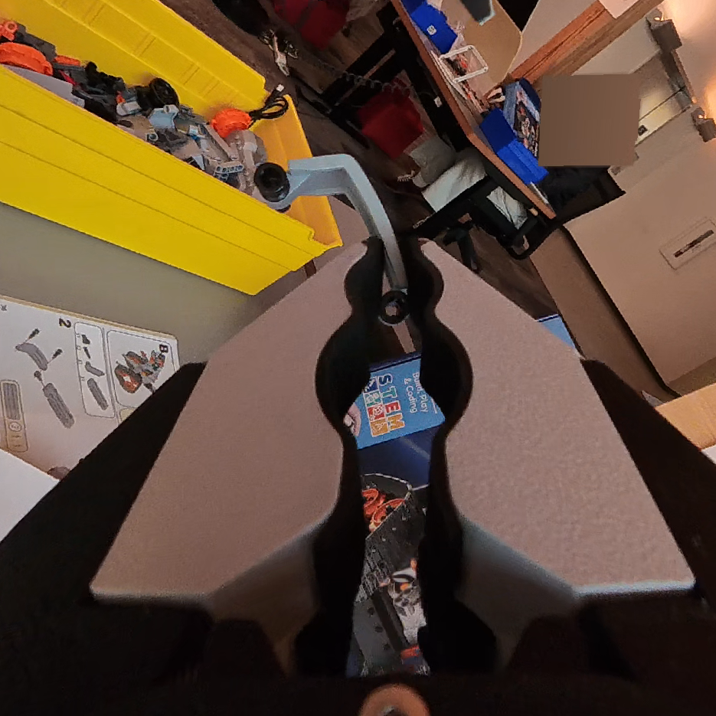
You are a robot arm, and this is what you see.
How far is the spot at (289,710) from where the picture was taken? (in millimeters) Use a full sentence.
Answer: The photo places the spot at (289,710) at a depth of 55 mm.
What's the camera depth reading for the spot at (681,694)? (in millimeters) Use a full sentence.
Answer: The camera is separated from the spot at (681,694) by 57 mm.
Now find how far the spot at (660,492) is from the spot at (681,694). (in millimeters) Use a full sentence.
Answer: Taking depth into account, the spot at (681,694) and the spot at (660,492) are 23 mm apart.
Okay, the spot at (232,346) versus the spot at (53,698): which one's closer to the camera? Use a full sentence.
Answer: Of the spot at (232,346) and the spot at (53,698), the one in front from the camera's view is the spot at (53,698).
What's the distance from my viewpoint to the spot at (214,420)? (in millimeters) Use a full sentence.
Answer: The distance from the camera to the spot at (214,420) is 88 mm.
